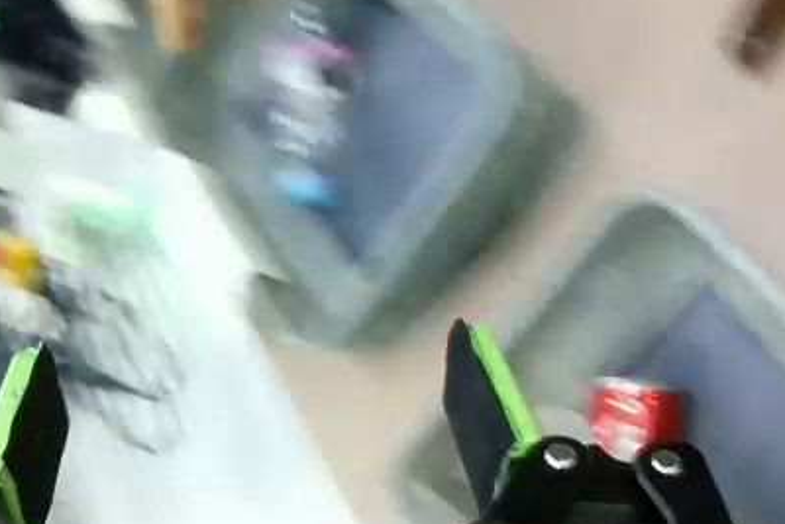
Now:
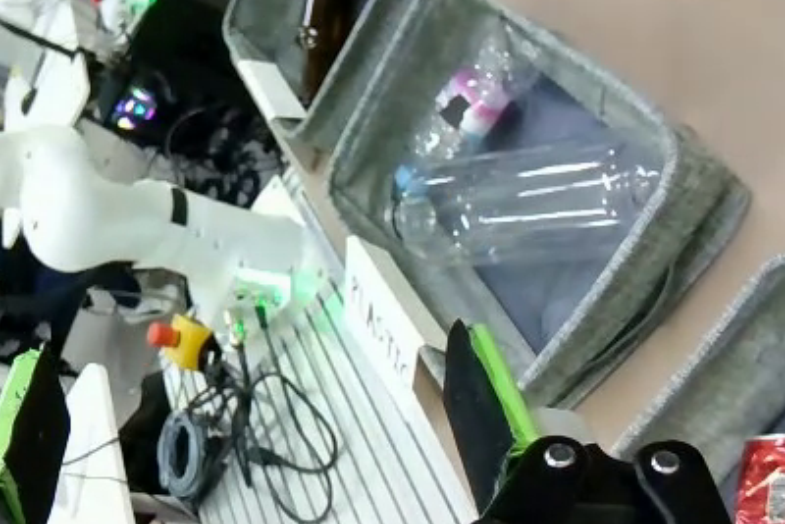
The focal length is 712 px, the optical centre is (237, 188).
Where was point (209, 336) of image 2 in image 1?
[34, 253]
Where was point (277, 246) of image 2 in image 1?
[105, 159]
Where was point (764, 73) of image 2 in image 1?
[624, 5]
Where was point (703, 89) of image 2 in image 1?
[556, 16]
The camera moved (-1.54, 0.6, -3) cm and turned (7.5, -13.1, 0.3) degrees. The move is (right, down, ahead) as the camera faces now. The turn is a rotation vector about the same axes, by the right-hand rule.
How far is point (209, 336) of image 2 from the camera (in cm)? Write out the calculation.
Same point in image 1: (34, 253)
Lens distortion: small
Without the rotation = (34, 253) rotated by (-7.5, 13.1, -0.3) degrees = (200, 345)
Shift in x = 200 - 209 = -9 px, too small to triangulate
Depth ≈ 115.9 cm
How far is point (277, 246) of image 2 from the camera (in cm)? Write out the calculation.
Same point in image 1: (105, 159)
Lens distortion: small
Without the rotation = (105, 159) rotated by (-7.5, 13.1, -0.3) degrees = (269, 253)
Shift in x = 269 - 277 = -8 px, too small to triangulate
Depth ≈ 100.5 cm
